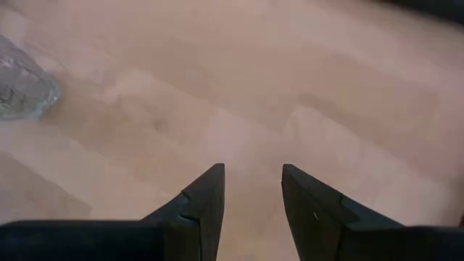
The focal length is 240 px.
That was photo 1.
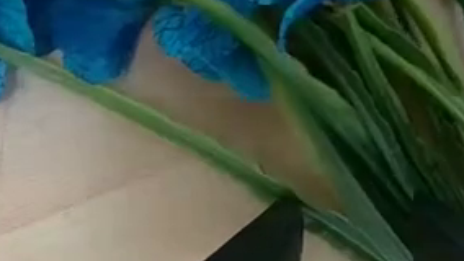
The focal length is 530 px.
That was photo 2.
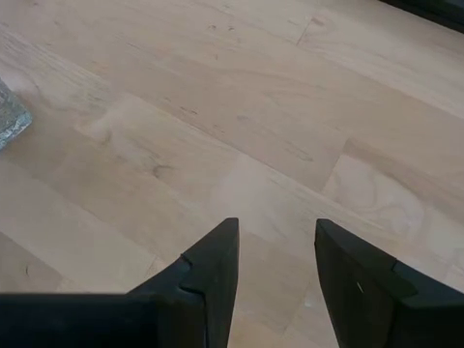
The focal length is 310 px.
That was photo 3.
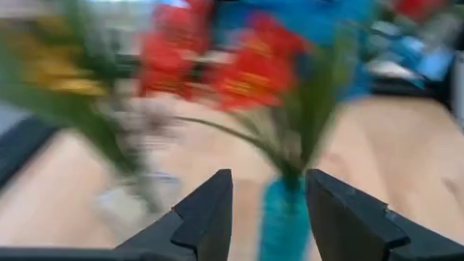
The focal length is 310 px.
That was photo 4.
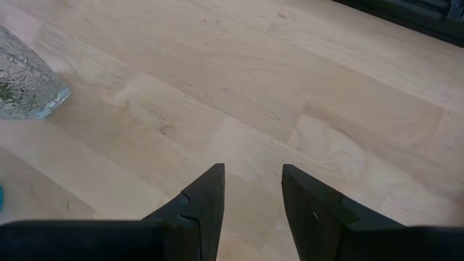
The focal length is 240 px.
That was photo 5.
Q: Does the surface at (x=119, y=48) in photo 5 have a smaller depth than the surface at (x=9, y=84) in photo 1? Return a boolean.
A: false
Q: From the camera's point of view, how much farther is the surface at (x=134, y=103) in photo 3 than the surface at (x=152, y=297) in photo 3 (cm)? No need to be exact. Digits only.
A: 22
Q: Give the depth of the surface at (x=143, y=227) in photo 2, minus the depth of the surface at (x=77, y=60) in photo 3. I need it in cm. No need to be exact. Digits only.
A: -17
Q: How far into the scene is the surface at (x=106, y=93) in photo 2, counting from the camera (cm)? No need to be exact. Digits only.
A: 10
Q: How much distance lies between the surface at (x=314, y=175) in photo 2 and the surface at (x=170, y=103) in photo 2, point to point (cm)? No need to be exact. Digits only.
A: 3
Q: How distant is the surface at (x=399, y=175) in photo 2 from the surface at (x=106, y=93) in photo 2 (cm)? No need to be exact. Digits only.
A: 6
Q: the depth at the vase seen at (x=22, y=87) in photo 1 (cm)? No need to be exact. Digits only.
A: 20
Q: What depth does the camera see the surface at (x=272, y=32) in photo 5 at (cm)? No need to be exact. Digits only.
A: 24
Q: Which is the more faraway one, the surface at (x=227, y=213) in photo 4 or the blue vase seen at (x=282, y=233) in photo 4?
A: blue vase seen at (x=282, y=233) in photo 4
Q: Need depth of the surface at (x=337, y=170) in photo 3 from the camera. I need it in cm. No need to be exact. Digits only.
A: 21
